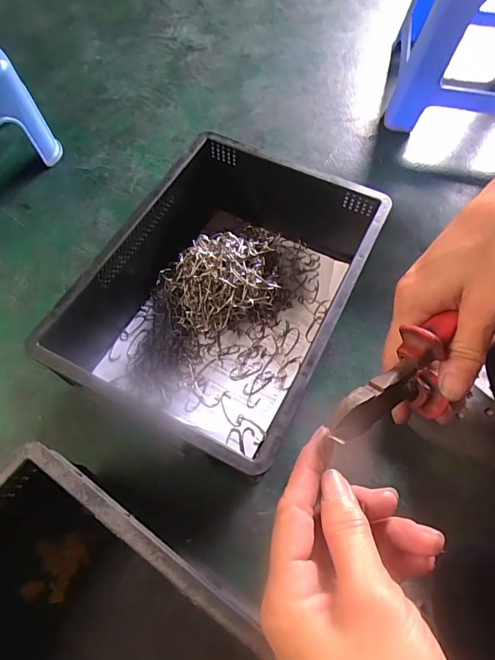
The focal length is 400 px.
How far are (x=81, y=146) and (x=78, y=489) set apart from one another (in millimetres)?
565

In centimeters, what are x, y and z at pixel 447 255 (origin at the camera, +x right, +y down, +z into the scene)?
(10.5, -3.9, 21.1)

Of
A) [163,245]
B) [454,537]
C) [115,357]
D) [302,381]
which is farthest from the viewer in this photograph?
[163,245]

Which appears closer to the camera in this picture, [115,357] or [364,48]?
[115,357]

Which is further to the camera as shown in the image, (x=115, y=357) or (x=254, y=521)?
(x=115, y=357)

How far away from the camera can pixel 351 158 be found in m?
0.65

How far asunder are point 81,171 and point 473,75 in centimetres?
85.2

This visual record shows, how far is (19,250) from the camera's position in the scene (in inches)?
21.96

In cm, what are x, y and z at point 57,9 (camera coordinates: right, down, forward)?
(-38.9, -65.6, 82.4)

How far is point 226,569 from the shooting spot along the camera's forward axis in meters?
0.39

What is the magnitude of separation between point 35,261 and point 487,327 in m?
0.54

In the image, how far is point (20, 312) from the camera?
51.8 centimetres

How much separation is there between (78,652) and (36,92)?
31.18 inches

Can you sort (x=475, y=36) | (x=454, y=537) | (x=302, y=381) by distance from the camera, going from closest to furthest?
(x=302, y=381)
(x=454, y=537)
(x=475, y=36)

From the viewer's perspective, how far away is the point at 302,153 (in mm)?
661

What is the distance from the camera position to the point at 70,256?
55.4 centimetres

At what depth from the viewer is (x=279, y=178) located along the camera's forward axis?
50.1cm

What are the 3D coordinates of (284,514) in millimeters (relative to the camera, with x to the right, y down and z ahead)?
(17, 83, 181)

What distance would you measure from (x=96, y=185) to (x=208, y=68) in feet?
1.12

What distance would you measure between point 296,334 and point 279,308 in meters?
0.04

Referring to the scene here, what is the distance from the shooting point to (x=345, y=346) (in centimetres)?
49.7

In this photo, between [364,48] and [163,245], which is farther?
[364,48]

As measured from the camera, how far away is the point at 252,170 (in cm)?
50.3
